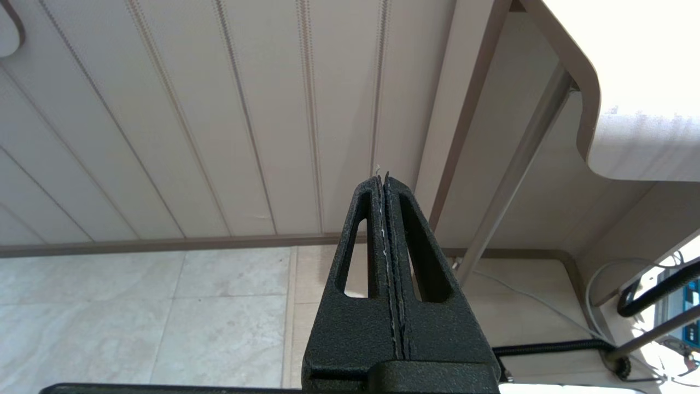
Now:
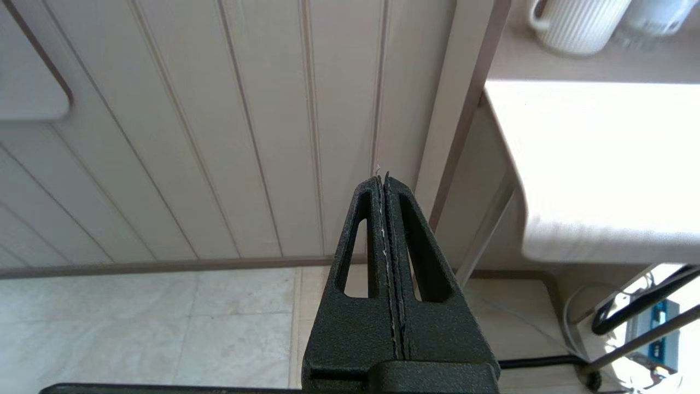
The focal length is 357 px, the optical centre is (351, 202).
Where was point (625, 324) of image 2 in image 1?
[654, 306]
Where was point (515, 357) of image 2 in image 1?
[534, 341]
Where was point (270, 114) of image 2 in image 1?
[258, 48]
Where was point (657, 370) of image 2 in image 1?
[693, 355]
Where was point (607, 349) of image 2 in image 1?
[634, 333]
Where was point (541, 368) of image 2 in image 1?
[562, 353]
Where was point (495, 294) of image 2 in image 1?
[509, 275]
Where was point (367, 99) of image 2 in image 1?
[371, 29]
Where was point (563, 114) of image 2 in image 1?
out of view
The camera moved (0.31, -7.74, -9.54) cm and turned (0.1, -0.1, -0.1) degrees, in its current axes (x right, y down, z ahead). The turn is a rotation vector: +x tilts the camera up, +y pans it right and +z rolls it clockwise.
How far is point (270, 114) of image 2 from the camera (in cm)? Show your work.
Same point in image 1: (258, 48)
Lens distortion: small
Corrected for the turn = (258, 48) rotated by (-0.1, 0.1, 0.1) degrees = (259, 49)
Shift in y = 49 - 114 = -65 px
Pixels from centre = 49 - 202 = -153 px
Depth = (focal length * move down - pixels from centre * move ahead) / shift = (357 * (-7.74) - (-153) * (-9.54)) / (-65) = (-2763.18 - 1459.62) / (-65) = -4222.8 / (-65) = 65.0 cm
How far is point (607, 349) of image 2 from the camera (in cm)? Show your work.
Same point in image 1: (634, 333)
Lens distortion: small
Corrected for the turn = (634, 333) rotated by (-0.1, 0.1, 0.1) degrees = (635, 334)
Shift in x = 635 - 607 = 28 px
Pixels from centre = 635 - 351 = 284 px
Depth = (focal length * move right - pixels from centre * move ahead) / shift = (357 * 0.31 - 284 * (-9.54)) / 28 = (110.67 - (-2709.36)) / 28 = 2820.03 / 28 = 100.7 cm
